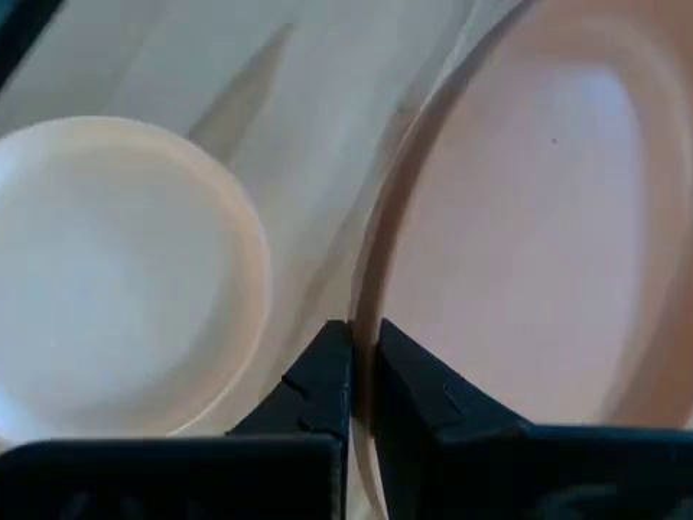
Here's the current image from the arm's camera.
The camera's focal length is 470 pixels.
How far does the camera sit from the point at (x=449, y=428)?
Answer:
Maybe 2.4in.
How much further from the camera does the point at (x=149, y=364) appear to be than the point at (x=637, y=353)?
Answer:
Something like 3.0in.
Between the point at (x=381, y=460) and the point at (x=659, y=57), which is at greater depth?
Answer:
The point at (x=659, y=57) is further.
How far does the camera sit from the point at (x=627, y=187)?
Answer:
6.7in.
